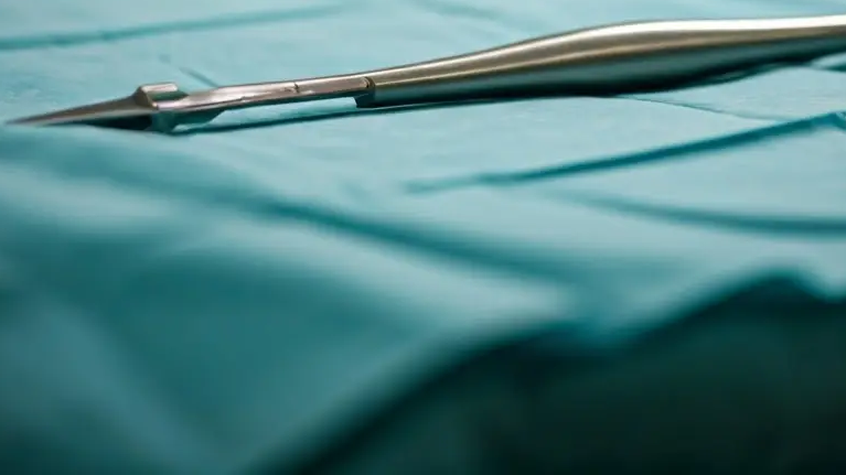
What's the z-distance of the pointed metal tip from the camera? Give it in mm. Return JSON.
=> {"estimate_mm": 358}
